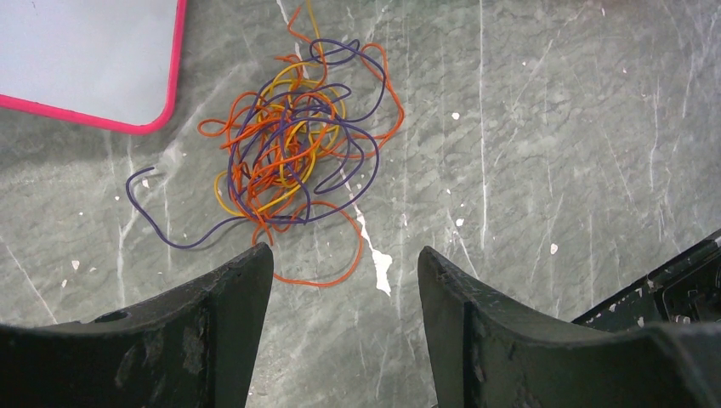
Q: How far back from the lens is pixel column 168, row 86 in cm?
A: roughly 24.1 cm
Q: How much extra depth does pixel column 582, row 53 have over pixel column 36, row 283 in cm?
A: roughly 14.9 cm
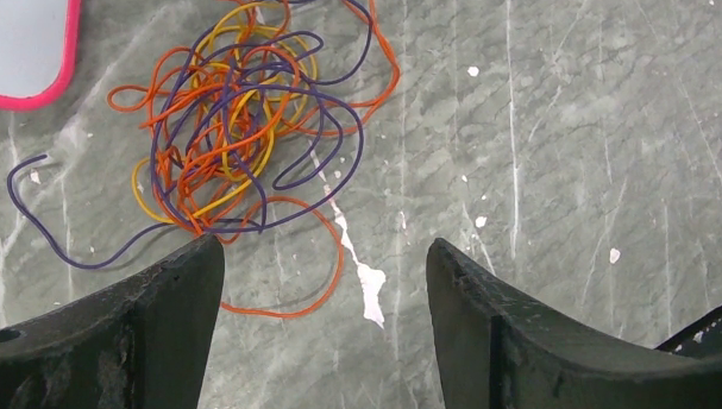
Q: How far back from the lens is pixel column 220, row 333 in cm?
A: roughly 27.1 cm
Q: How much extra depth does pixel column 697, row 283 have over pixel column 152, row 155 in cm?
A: roughly 14.4 cm
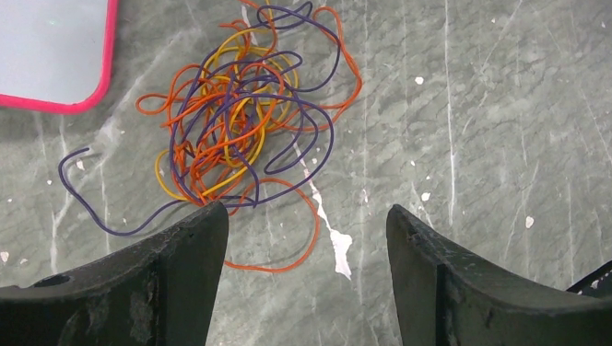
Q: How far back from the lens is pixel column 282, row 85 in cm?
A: roughly 28.2 cm
